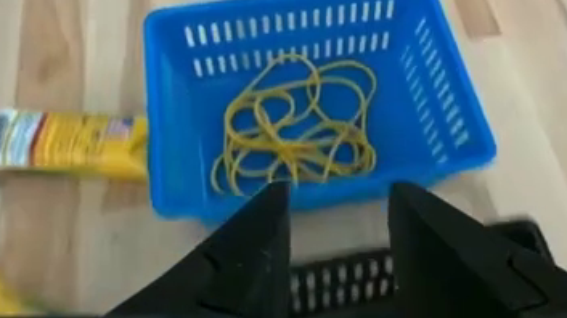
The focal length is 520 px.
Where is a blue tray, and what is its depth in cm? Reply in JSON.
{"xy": [452, 101], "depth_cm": 25.9}
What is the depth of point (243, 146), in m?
0.287
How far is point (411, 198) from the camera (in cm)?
9.4
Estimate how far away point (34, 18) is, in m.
0.340
